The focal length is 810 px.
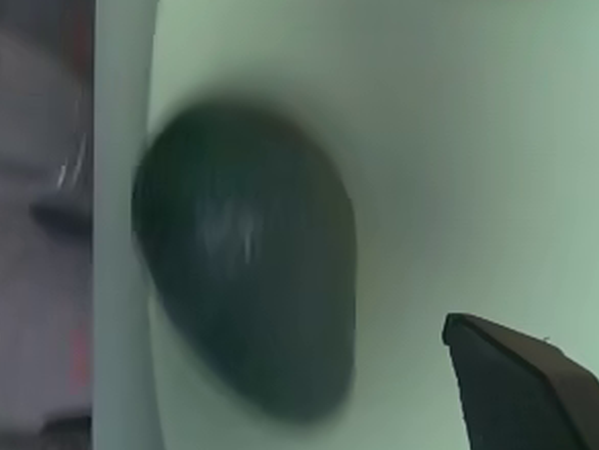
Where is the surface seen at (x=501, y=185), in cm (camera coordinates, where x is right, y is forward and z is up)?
(5.3, 23.2, 1.0)

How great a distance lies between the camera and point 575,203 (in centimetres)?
23.2

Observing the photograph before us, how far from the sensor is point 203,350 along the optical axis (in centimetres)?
21.3

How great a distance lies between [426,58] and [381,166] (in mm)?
34

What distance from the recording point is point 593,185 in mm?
233

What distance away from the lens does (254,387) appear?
214mm

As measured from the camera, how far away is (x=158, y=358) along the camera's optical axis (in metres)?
0.217

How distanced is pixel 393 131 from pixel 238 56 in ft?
0.159

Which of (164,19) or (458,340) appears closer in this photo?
(458,340)

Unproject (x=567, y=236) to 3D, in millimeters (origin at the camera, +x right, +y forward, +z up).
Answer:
(70, 230, -4)

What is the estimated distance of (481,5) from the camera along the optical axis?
243 mm

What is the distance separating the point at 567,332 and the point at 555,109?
0.061 m

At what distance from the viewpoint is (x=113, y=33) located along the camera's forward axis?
0.239m

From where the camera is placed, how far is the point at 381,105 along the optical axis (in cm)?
23.5

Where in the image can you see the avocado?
[248,258]

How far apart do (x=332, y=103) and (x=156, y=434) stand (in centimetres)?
10.4
